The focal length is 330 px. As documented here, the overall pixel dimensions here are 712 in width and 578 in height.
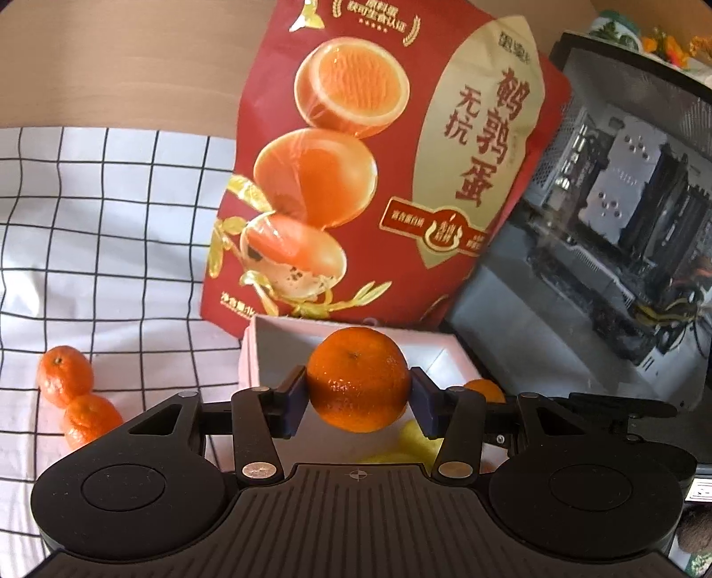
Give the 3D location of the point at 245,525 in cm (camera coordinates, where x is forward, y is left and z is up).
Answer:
(4.2, 1.8, -3.8)

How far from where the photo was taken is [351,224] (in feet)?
0.80

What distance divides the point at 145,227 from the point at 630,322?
1.611ft

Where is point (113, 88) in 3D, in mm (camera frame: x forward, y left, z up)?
(178, 200, 168)

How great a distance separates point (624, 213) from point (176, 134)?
0.41m

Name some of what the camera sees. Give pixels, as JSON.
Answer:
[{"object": "pale pink box", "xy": [258, 351]}]

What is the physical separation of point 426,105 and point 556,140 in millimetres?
198

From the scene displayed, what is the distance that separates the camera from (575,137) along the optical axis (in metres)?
0.27

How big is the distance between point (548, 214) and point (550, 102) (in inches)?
5.57

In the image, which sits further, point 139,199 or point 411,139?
point 139,199

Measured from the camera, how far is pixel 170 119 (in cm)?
22.2

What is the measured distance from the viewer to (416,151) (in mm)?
225

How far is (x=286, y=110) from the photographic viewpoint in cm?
19.7

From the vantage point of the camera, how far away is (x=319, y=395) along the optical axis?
0.439 ft

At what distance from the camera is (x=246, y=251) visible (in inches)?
10.14

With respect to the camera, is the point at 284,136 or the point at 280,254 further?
the point at 280,254

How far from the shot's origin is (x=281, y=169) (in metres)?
0.22

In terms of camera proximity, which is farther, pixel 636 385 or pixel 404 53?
pixel 636 385
